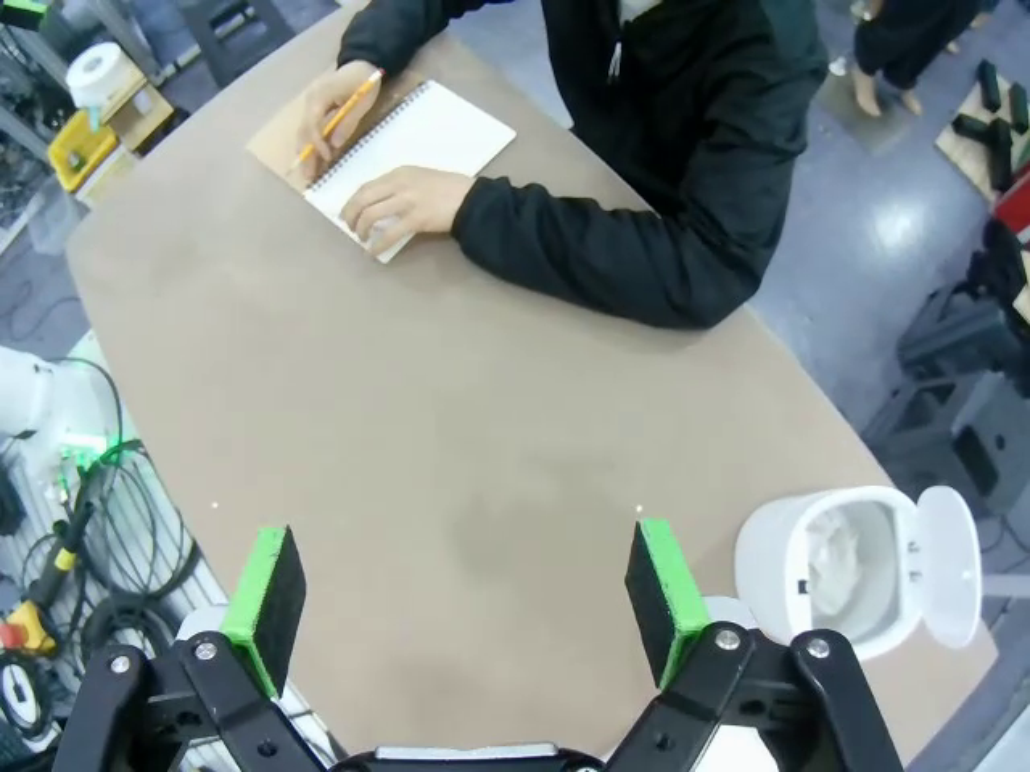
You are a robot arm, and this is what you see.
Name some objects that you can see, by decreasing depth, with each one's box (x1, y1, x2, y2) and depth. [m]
1. yellow plastic container: [48, 111, 119, 193], 1.500 m
2. white tape roll: [66, 42, 138, 109], 1.266 m
3. gray plastic stool: [898, 285, 1030, 380], 1.150 m
4. gray plastic stool: [863, 373, 1030, 518], 0.968 m
5. white spiral notebook: [304, 80, 515, 241], 0.619 m
6. white tissue: [806, 511, 861, 616], 0.461 m
7. white trash bin: [735, 486, 982, 659], 0.442 m

